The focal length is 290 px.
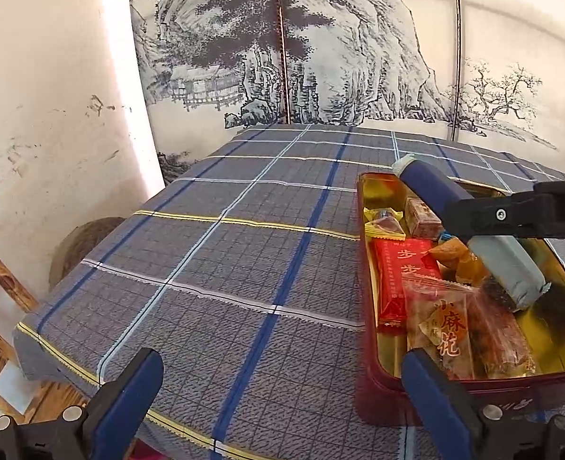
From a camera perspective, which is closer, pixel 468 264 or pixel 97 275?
pixel 468 264

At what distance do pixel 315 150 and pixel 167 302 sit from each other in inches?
15.91

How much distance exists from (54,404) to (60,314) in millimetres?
453

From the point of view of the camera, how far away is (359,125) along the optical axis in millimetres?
803

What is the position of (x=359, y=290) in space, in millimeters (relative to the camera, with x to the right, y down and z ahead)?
(61, 47, 223)

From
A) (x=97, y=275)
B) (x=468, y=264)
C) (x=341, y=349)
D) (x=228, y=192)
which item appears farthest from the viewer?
(x=228, y=192)

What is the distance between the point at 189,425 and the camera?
0.448ft

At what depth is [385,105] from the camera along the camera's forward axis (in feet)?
2.452

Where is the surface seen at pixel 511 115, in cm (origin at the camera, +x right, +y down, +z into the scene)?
(67.3, -36.8, 62.2)

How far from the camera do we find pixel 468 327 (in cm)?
16.0

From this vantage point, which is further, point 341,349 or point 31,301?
point 31,301

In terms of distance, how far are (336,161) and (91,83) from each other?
0.835m

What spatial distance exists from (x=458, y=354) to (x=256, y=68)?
0.849 metres

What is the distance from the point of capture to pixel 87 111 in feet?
2.407

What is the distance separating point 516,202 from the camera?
0.099 metres

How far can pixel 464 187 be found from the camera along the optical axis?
0.281 meters

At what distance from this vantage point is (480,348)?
0.146 m
